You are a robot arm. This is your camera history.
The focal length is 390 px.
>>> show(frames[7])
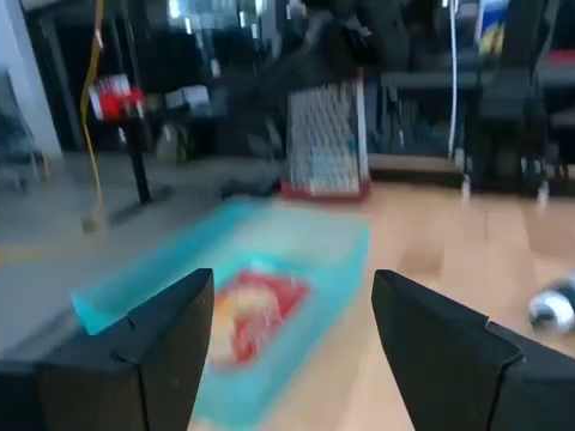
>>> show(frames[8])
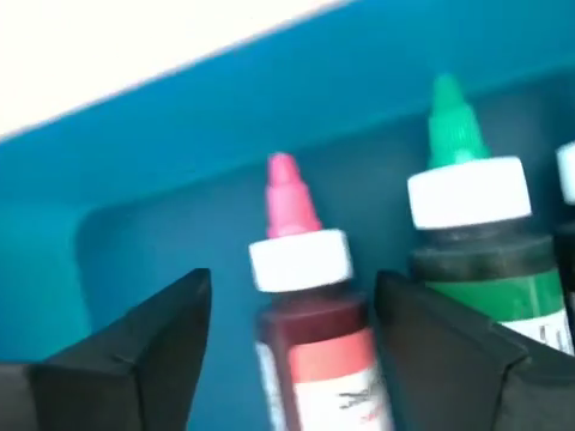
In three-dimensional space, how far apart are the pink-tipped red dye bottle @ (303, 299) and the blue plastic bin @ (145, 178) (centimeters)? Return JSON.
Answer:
{"estimate_cm": 7.0}
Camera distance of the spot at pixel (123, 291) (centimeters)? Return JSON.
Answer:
{"estimate_cm": 15.3}
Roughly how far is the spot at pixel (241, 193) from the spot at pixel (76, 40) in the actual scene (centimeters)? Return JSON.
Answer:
{"estimate_cm": 10.1}
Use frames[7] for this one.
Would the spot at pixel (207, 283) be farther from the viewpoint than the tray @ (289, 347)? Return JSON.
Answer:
{"estimate": false}
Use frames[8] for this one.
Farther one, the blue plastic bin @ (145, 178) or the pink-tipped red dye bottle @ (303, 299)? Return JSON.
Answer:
{"estimate": "blue plastic bin"}
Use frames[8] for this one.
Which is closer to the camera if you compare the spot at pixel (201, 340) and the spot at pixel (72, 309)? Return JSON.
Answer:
{"estimate": "spot at pixel (201, 340)"}
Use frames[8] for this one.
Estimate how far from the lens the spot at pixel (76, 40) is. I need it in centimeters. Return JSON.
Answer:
{"estimate_cm": 15.8}
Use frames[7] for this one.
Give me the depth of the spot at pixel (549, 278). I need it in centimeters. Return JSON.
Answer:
{"estimate_cm": 44.3}
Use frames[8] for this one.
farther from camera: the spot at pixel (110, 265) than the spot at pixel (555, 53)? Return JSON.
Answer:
{"estimate": true}
